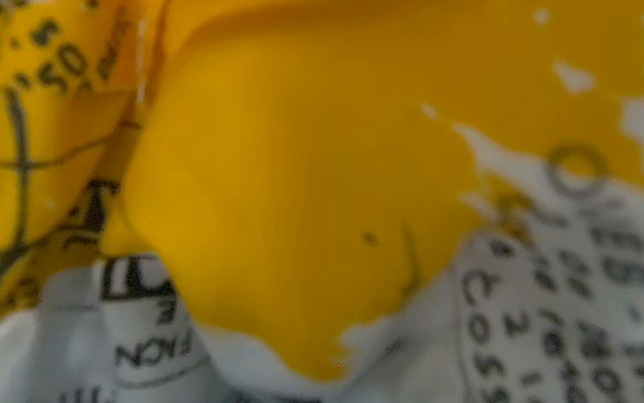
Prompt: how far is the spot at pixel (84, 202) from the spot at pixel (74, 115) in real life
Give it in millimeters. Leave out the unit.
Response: 16

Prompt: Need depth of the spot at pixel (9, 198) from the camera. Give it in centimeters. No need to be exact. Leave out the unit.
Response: 7

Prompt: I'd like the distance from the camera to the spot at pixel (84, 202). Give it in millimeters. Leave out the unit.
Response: 84

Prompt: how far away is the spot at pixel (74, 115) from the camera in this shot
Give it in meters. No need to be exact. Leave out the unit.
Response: 0.07

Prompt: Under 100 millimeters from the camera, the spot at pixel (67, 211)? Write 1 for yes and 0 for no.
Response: 1

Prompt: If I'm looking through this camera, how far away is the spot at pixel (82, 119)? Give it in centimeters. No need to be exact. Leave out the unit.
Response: 8

